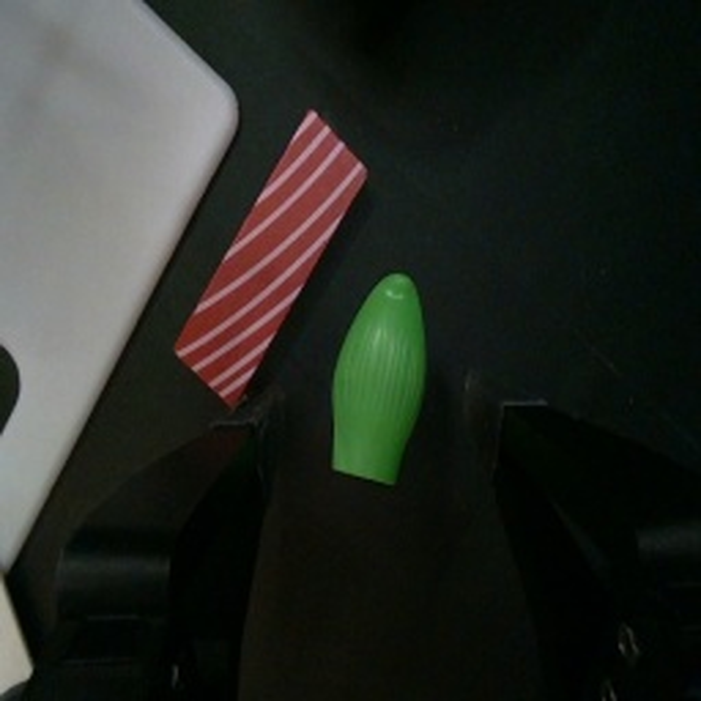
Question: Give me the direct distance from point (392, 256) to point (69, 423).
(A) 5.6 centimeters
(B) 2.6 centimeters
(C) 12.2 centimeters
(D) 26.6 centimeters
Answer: (C) 12.2 centimeters

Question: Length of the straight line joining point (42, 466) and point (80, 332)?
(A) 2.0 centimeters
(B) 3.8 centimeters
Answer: (B) 3.8 centimeters

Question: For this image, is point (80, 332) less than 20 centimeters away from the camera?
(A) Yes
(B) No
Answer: (A) Yes

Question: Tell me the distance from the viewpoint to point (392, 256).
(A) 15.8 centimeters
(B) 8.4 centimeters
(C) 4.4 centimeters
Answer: (A) 15.8 centimeters

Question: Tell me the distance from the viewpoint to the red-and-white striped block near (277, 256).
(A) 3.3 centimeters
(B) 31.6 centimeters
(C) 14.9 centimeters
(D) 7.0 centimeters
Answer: (C) 14.9 centimeters

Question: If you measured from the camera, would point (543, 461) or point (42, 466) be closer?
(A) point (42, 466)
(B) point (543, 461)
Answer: (B) point (543, 461)

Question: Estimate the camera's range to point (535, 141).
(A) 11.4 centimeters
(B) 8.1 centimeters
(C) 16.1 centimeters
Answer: (C) 16.1 centimeters

